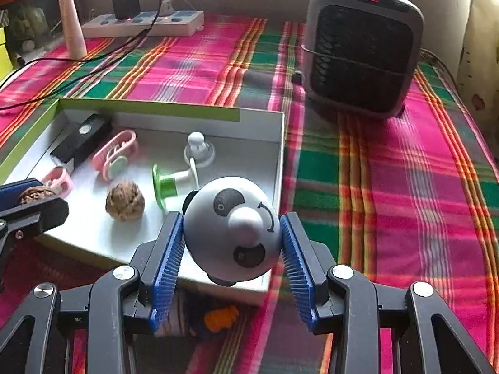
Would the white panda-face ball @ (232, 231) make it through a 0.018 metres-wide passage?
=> no
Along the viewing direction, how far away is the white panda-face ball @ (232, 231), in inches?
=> 4 inches
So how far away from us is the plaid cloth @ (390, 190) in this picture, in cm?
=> 21 centimetres
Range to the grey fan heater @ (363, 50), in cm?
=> 22 centimetres
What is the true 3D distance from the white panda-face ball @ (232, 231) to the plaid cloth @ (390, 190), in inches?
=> 7 inches
